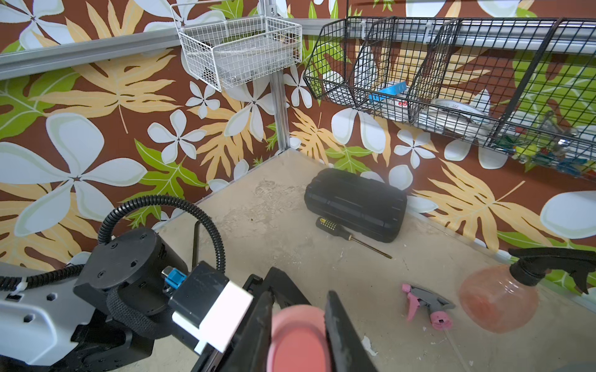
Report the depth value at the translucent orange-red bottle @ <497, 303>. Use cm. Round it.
Approximately 34 centimeters.
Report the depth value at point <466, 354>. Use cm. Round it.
Approximately 35 centimeters.
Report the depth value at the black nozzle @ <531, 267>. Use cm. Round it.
Approximately 30 centimeters.
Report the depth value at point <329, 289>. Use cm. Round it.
Approximately 44 centimeters.
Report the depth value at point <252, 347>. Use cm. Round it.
Approximately 6 centimeters.
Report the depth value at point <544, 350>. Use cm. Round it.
Approximately 35 centimeters.
